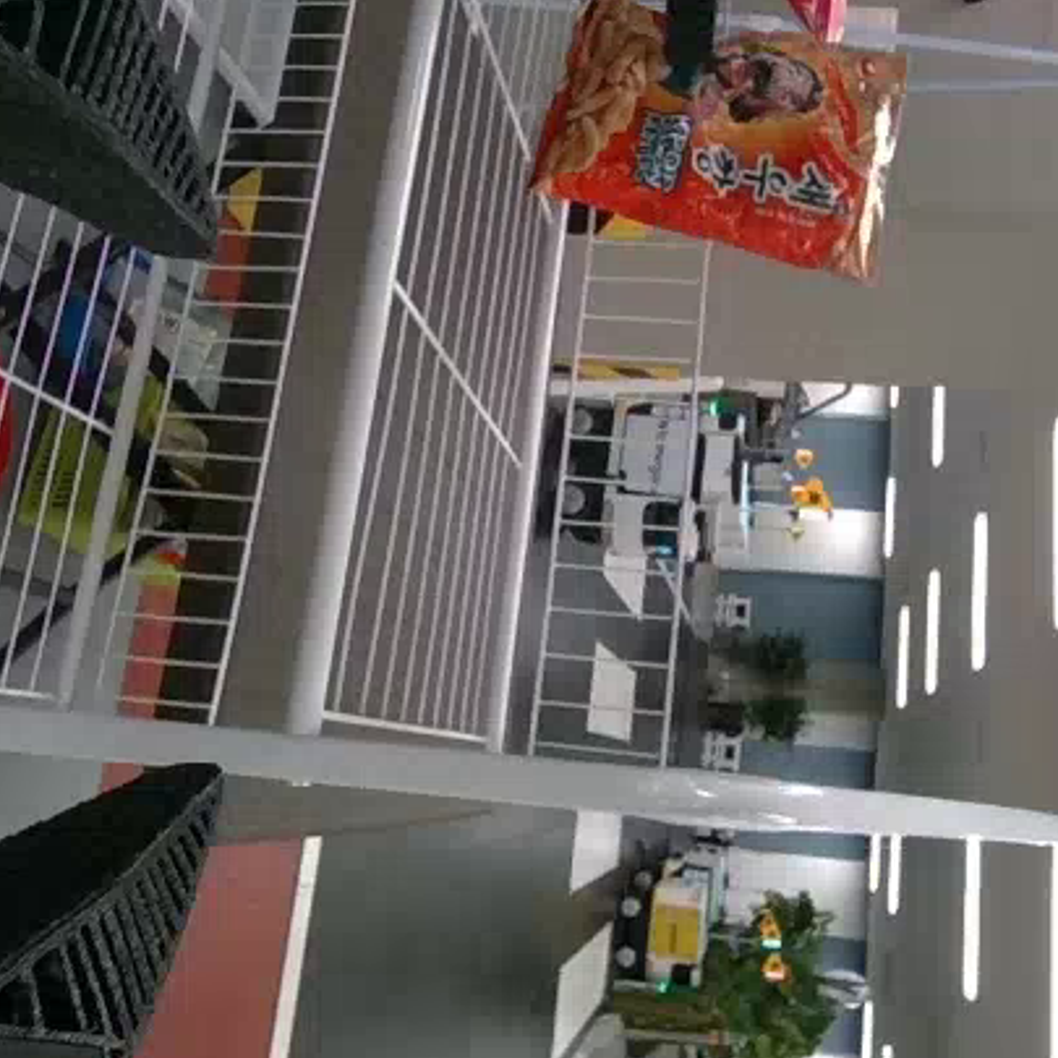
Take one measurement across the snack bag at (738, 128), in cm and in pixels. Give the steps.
Actual size ~ 20.2 cm
Opposite edges: (564, 76), (884, 172)
Size in pixels = sqrt((884 - 564)**2 + (172 - 76)**2) = 334 px
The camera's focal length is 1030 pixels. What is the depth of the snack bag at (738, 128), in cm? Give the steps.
Depth = focal length * actual size / size in pixels = 1030 * 20.2 / 334 = 62.3 cm
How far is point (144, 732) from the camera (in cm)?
34.4
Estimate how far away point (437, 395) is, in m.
0.466
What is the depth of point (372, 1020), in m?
3.002
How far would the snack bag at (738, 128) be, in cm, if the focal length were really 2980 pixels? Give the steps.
Depth = focal length * actual size / size in pixels = 2980 * 20.2 / 334 = 180.2 cm
